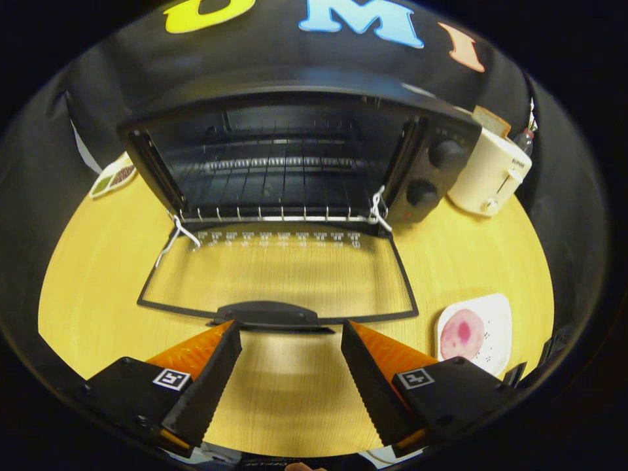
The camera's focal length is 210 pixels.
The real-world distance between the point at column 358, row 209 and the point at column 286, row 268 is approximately 107 millimetres.
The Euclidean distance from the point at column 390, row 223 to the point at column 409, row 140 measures 134 millimetres.
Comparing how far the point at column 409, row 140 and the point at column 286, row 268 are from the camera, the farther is the point at column 286, row 268.
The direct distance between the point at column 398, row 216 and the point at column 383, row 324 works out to 147 millimetres.
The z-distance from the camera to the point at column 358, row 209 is 222 millimetres.
